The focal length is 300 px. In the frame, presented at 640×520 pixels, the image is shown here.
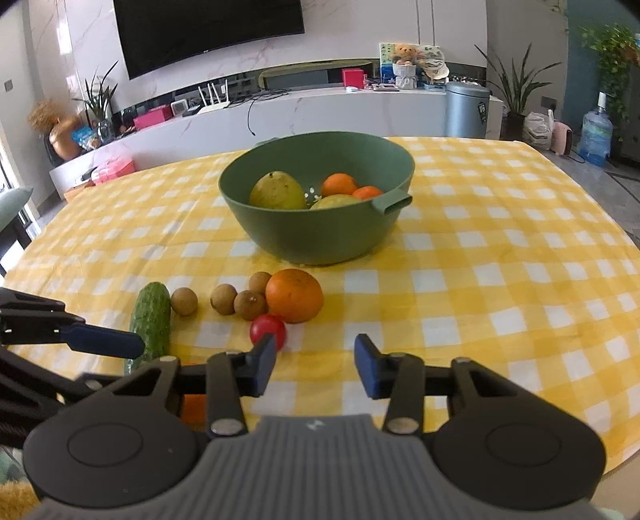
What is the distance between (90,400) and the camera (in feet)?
0.177

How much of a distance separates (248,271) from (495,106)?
1.854 m

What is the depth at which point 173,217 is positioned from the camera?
40.6cm

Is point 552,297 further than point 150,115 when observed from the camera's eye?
No

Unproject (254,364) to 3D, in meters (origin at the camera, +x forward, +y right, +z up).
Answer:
(0.102, -0.022, -0.034)

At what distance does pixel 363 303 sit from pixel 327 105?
1.583 metres

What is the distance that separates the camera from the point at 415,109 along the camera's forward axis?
1484 mm

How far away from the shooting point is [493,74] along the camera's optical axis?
143.7cm

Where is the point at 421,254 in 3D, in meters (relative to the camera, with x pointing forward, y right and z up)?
(0.287, 0.105, 0.015)

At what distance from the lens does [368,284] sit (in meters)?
0.267

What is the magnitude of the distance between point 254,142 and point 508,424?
184.6cm

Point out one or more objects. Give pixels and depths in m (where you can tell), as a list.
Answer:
- longans [236,298]: 0.242 m
- tomato [268,330]

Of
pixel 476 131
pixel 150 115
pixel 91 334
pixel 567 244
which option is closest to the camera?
pixel 91 334

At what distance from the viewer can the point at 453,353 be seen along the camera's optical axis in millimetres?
204

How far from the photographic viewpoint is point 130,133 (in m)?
1.678

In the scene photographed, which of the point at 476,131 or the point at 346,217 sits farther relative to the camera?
the point at 476,131

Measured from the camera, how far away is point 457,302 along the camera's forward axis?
238 millimetres

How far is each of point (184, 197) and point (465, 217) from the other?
0.419 meters
